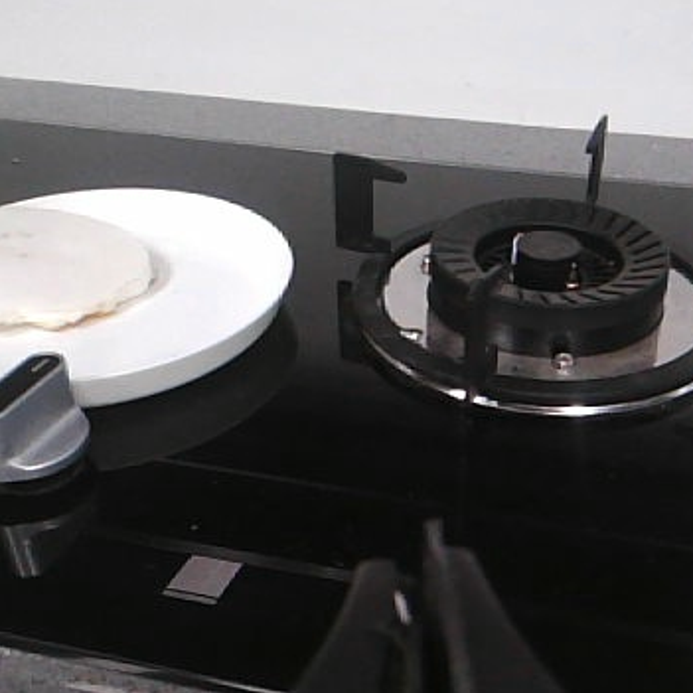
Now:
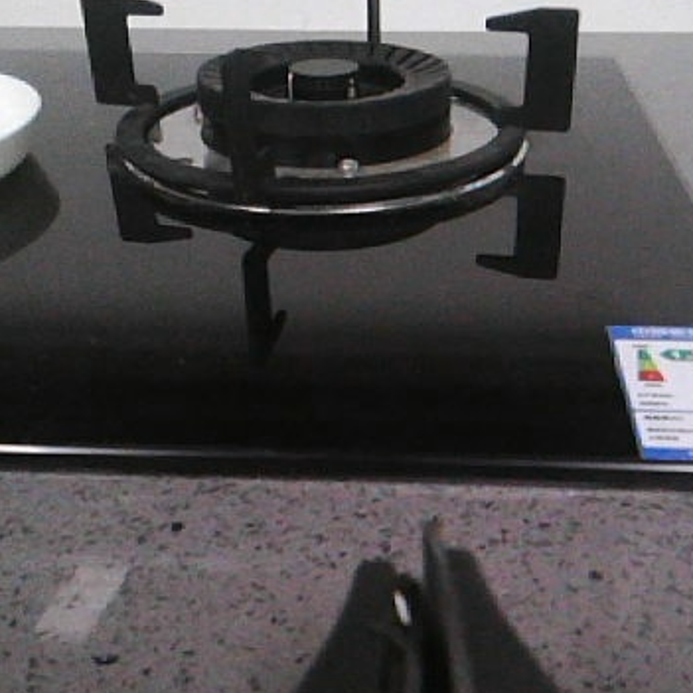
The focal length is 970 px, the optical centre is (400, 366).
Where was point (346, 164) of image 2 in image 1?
[562, 359]
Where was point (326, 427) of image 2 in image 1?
out of view
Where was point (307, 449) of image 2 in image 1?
out of view
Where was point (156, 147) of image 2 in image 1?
[389, 310]
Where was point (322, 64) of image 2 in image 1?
[546, 239]
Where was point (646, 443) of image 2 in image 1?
out of view
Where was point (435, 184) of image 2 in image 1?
[643, 393]
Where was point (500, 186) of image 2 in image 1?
out of view
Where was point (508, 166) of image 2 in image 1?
out of view
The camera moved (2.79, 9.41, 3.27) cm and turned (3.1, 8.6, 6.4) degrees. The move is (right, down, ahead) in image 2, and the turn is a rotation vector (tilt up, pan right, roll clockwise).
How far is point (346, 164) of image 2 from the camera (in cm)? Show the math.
Same point in image 1: (562, 359)
Lens distortion: small
Without the rotation = (562, 359) rotated by (-3.1, -8.6, -6.4) degrees = (416, 402)
Shift in y = 402 − 164 = 238 px
Pixels from centre = 402 − 366 = 36 px
Depth = (focal length × move down − pixels from centre × move ahead) ÷ shift = (970 × 9.41 − 36 × 3.27) ÷ 238 = (9127.7 − 117.72) ÷ 238 = 9009.98 ÷ 238 = 37.9 cm
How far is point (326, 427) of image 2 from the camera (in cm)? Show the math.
Same point in image 1: out of view, so can't triangulate
Depth by eye ≈ 24.4 cm
